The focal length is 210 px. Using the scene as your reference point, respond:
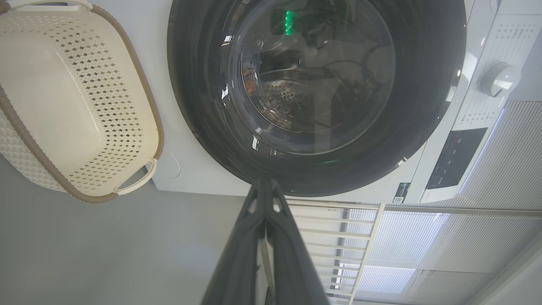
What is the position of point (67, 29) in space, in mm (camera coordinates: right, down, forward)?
(-319, -188, 302)

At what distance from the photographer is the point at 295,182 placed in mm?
442

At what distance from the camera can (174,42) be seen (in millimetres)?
326

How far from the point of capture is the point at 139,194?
54.8cm

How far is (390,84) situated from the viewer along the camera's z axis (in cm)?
34.6

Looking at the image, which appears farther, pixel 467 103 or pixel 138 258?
pixel 138 258

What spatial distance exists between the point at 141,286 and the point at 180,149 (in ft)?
1.300

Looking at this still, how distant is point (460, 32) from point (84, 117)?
26.23 inches

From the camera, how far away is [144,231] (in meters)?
0.561

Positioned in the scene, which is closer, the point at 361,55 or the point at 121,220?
the point at 361,55

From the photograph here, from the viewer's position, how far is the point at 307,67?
0.380 meters

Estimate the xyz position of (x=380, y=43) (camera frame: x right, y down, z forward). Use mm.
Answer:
(174, -168, 325)

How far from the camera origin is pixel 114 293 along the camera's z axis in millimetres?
461

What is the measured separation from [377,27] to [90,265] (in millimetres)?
701

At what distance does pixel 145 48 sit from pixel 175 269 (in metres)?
0.680

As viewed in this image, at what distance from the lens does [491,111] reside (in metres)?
0.348

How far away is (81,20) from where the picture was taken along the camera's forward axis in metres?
0.296

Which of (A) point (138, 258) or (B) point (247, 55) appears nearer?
(B) point (247, 55)

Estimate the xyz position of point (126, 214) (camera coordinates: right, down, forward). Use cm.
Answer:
(-36.1, 16.5, 50.7)

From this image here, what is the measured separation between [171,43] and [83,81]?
22.7cm
